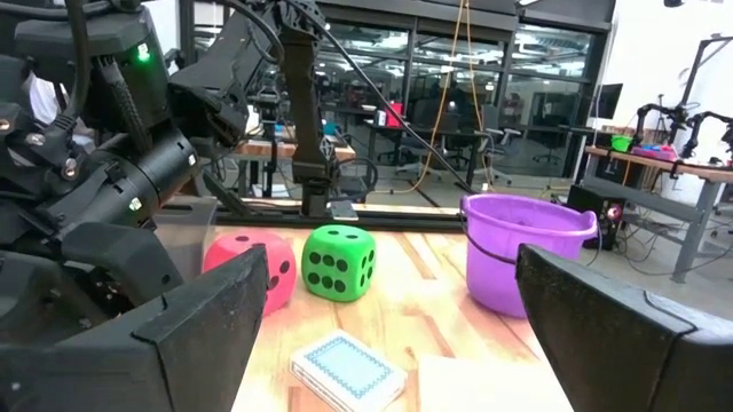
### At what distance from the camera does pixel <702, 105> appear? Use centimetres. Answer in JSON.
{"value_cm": 351.1}

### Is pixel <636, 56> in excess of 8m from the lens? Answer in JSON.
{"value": false}

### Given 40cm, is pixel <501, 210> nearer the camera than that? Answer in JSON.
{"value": false}

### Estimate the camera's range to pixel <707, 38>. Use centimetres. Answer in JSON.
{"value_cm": 357.8}

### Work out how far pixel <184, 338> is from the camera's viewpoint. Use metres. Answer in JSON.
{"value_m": 0.064}

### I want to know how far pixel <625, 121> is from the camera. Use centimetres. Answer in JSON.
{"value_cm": 369.5}

